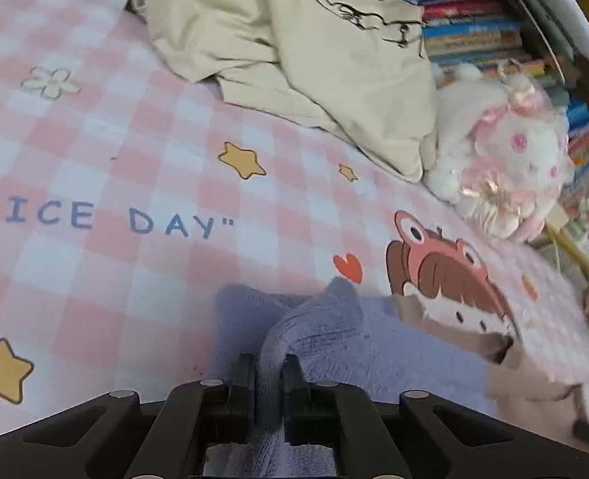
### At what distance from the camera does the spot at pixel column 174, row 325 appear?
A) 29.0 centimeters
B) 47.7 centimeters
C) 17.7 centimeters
C)

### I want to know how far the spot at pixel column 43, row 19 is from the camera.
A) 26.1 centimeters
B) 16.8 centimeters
A)

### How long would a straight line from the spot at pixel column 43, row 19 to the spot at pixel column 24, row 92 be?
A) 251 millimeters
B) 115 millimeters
B)

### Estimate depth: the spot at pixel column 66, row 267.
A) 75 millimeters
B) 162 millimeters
B)

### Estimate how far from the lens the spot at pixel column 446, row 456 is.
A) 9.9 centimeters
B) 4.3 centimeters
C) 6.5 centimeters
C)

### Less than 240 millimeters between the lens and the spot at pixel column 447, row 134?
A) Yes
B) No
B)

